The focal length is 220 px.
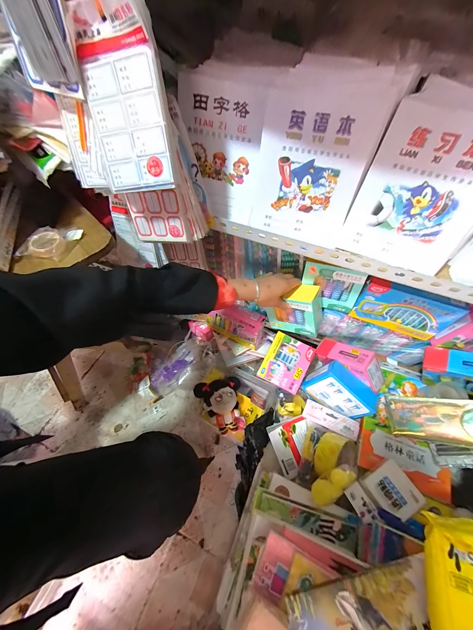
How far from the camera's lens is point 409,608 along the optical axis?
0.25 metres

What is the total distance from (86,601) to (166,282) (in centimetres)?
74.4

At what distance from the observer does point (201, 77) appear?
0.34m

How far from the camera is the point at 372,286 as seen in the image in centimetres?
43.6

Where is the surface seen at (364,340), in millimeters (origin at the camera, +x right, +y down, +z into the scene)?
(322, 65, 551)

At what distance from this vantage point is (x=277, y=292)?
459mm

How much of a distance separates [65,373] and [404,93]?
0.84m

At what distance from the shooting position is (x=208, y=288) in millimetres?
353

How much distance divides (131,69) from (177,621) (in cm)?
95.8

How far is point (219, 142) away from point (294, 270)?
0.31m

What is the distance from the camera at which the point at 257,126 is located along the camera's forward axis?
0.34 m

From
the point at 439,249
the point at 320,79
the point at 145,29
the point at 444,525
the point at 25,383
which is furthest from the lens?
the point at 25,383

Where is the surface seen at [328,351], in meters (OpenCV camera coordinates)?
(0.227, 0.091, 0.545)

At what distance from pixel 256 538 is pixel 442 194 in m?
0.60

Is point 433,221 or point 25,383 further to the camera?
point 25,383

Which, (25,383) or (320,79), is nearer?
(320,79)

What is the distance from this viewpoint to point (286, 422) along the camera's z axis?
526 millimetres

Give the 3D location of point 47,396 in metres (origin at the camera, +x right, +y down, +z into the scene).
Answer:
(-0.629, 0.273, 0.734)

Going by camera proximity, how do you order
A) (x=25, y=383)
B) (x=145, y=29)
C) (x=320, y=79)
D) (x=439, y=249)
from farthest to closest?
1. (x=25, y=383)
2. (x=439, y=249)
3. (x=320, y=79)
4. (x=145, y=29)

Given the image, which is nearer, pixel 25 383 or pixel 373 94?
pixel 373 94

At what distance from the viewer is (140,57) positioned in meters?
0.24

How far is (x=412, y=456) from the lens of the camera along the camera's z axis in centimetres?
46.3

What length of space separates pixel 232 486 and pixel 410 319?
0.60 meters
